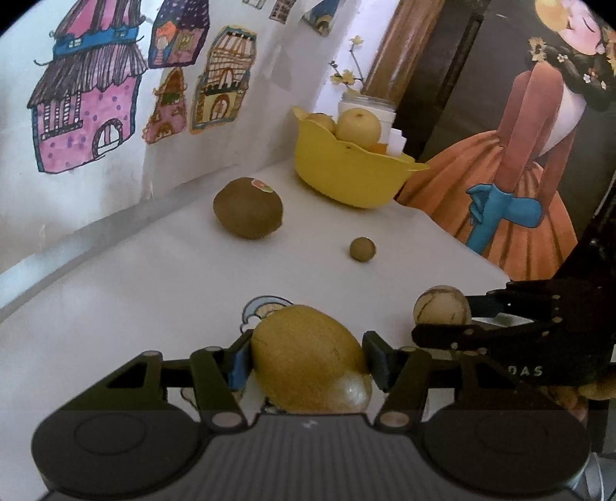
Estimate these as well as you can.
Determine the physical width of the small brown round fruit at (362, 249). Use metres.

0.030 metres

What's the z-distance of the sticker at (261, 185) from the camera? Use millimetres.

251 millimetres

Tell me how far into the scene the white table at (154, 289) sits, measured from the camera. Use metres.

0.176 metres

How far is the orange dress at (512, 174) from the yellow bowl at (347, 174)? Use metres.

0.576 metres

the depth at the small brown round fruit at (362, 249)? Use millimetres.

297 millimetres

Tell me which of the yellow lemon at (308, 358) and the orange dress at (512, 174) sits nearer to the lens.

The yellow lemon

